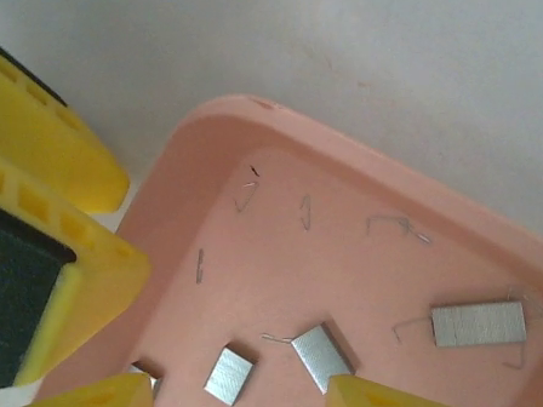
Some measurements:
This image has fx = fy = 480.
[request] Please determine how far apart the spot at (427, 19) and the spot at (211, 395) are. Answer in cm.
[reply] The distance is about 15.0 centimeters.
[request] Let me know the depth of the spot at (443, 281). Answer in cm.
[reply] 15.6 centimeters, roughly.
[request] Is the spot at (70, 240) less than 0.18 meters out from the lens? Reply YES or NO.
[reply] YES
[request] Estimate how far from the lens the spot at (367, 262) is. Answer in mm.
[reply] Somewhere near 161 millimeters.
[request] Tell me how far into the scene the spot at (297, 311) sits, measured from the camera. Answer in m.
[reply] About 0.165 meters.
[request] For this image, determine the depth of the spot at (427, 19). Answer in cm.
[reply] Estimated at 16.3 centimeters.
